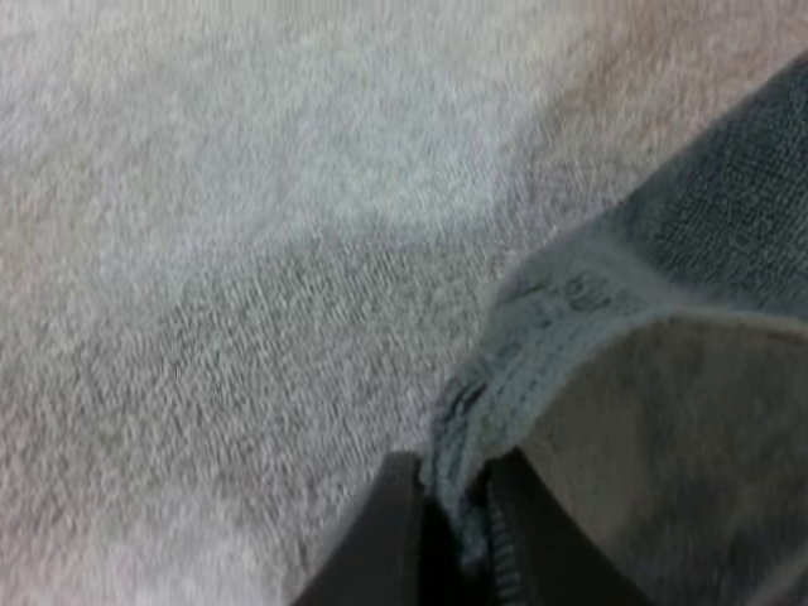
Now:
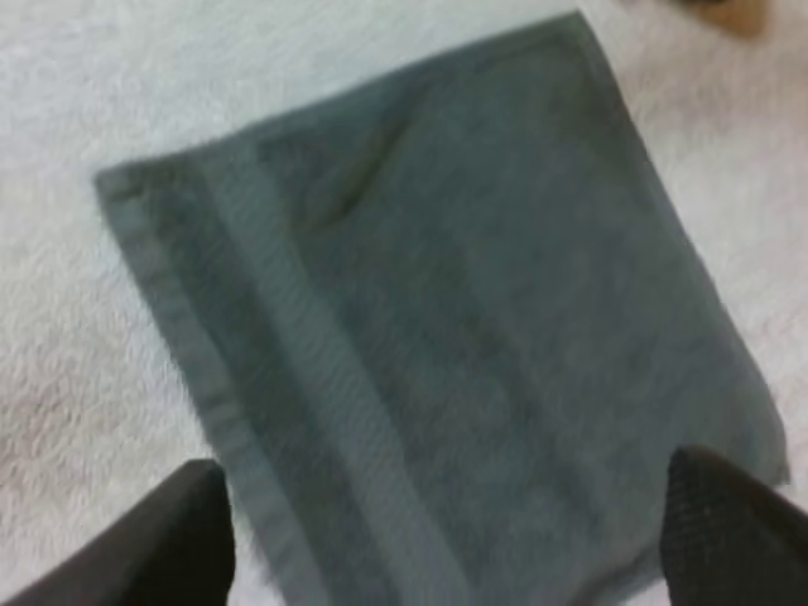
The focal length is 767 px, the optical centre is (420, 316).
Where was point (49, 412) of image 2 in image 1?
[52, 517]
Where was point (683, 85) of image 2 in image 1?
out of view
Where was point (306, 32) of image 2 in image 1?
out of view
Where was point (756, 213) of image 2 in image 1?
out of view
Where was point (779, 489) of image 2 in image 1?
out of view
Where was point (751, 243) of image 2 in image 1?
out of view
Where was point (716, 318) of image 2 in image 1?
out of view
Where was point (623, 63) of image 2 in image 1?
out of view
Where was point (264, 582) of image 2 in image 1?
out of view
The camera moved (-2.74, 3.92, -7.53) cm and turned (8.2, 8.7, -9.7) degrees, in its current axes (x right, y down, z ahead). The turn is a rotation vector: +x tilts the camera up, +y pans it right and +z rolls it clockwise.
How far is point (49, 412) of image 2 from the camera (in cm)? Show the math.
Match in image 1: (52, 517)
Lens distortion: small
Without the rotation = (52, 517) rotated by (-8.2, -8.7, 9.7) degrees = (-170, 579)
Shift in x = -170 - 49 = -219 px
Pixels from centre = -170 - 420 = -590 px
Depth = (focal length * move right - pixels from centre * move ahead) / shift = (767 * (-2.74) - (-590) * (-7.53)) / (-219) = (-2101.58 - 4442.7) / (-219) = -6544.28 / (-219) = 29.9 cm
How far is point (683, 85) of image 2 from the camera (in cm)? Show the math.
Match in image 1: out of view, so can't triangulate
Estimated depth ≈ 45.2 cm
